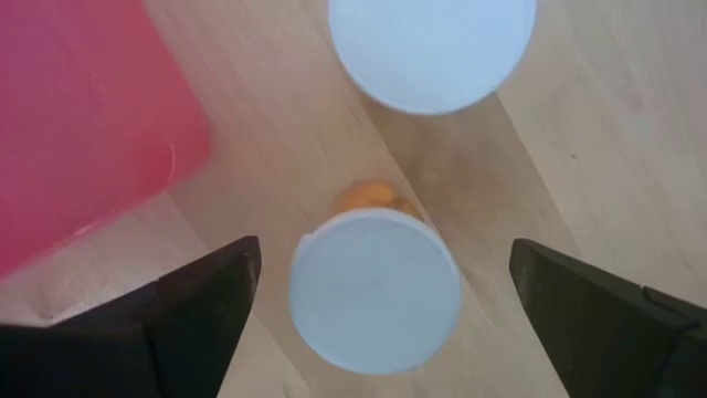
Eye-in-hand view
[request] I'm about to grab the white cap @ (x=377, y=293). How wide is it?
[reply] About 0.044 m across.
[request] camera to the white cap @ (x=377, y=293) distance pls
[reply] Roughly 0.092 m from the viewpoint.
